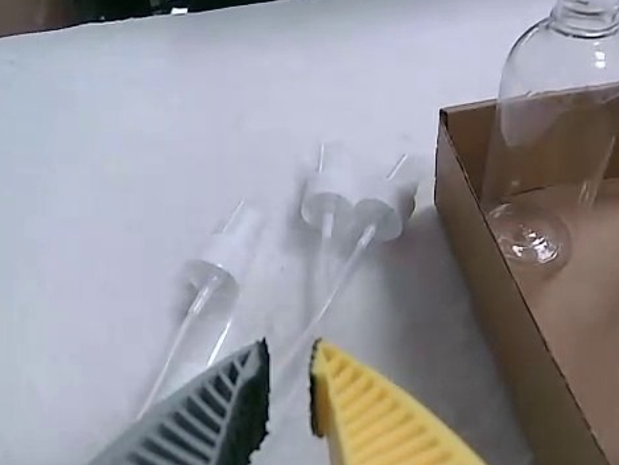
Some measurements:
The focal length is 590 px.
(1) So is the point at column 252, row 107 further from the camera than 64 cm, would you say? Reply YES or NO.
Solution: NO
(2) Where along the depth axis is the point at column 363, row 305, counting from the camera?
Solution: approximately 0.240 m
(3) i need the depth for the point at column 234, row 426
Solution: approximately 0.101 m
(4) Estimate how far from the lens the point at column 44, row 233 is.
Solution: approximately 0.291 m
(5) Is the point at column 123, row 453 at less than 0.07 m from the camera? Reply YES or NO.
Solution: NO
